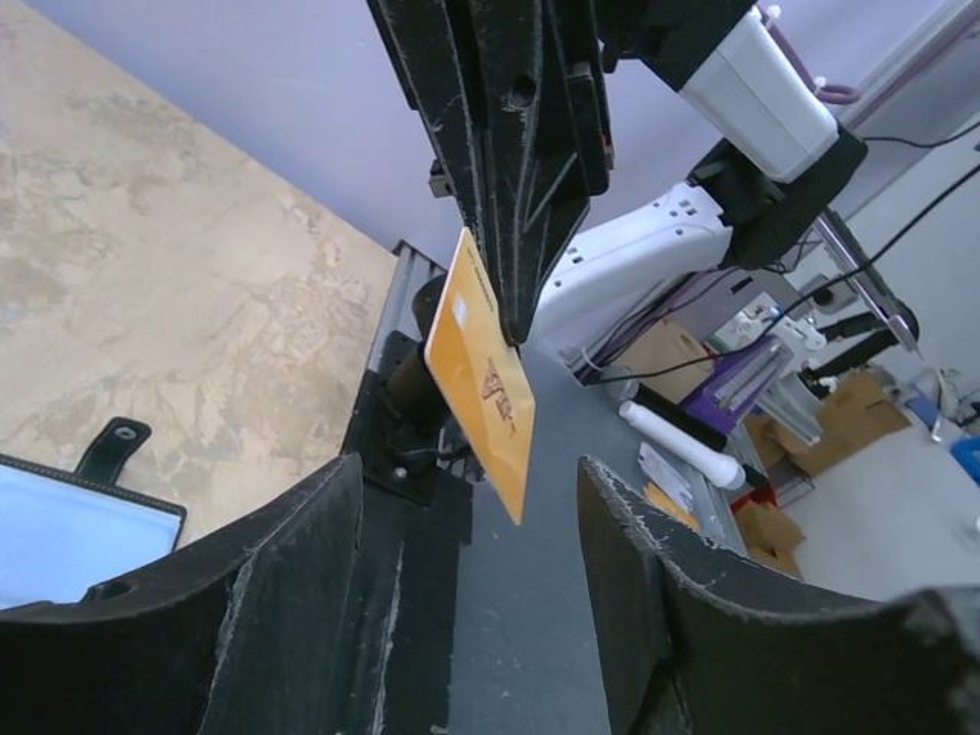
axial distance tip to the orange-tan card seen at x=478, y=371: 1.4 in
